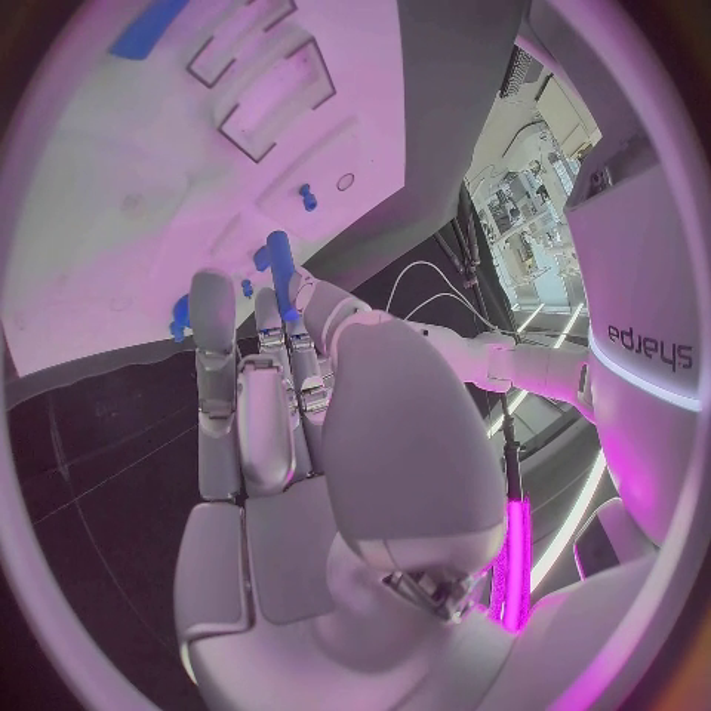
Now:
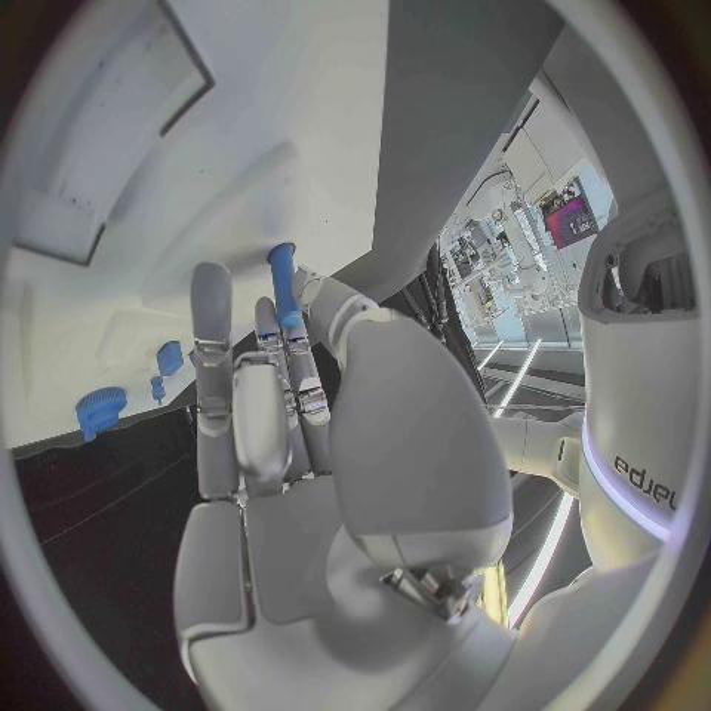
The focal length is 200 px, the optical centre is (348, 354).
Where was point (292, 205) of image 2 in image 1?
[352, 149]
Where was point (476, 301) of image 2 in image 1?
[516, 259]
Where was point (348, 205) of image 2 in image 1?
[386, 149]
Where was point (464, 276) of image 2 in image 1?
[503, 231]
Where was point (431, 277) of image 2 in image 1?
[463, 222]
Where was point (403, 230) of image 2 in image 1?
[429, 170]
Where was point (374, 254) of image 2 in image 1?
[407, 190]
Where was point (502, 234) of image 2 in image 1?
[542, 188]
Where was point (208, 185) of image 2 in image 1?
[312, 135]
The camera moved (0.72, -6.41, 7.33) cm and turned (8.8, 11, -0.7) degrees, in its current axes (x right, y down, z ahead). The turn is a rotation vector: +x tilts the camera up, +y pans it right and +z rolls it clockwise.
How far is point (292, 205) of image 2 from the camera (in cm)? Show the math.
Match in image 1: (352, 149)
Lens distortion: too large to triangulate
Estimated depth ≈ 10.3 cm
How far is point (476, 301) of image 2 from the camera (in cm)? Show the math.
Match in image 1: (516, 259)
Lens distortion: too large to triangulate
Estimated depth ≈ 338.8 cm
